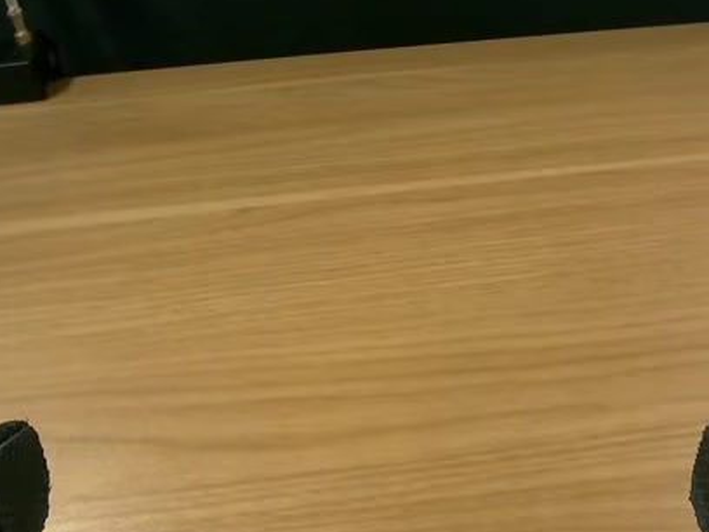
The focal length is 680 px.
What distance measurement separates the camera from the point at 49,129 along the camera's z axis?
51.4cm

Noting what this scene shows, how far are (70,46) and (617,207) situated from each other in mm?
576

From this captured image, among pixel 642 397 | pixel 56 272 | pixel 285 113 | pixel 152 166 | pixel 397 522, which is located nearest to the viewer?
pixel 397 522

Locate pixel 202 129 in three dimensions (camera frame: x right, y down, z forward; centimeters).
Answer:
(-11.3, -10.2, 49.9)

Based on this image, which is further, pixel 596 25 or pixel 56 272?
pixel 596 25

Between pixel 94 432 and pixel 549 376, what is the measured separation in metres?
0.195

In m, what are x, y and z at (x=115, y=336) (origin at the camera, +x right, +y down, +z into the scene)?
(-0.116, 0.034, 0.333)

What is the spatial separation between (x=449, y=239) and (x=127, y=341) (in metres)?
0.177

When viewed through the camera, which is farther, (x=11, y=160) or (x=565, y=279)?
(x=11, y=160)

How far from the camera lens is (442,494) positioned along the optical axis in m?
0.257

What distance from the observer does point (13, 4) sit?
1.805 feet

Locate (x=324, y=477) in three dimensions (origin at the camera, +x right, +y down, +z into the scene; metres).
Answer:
(-0.011, 0.081, 0.266)

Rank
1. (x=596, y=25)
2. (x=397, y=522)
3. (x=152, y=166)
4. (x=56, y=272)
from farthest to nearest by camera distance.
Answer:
(x=596, y=25) > (x=152, y=166) > (x=56, y=272) > (x=397, y=522)

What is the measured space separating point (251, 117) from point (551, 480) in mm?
354

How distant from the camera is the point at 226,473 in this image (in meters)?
0.270

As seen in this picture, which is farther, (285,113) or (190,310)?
(285,113)

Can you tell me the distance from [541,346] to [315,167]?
0.203m

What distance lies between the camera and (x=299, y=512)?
255mm

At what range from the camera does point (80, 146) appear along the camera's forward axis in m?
0.487

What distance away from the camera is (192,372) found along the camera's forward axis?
0.312 m

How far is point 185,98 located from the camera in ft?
1.783

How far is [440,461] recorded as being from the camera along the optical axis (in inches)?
10.55

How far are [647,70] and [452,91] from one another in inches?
6.55
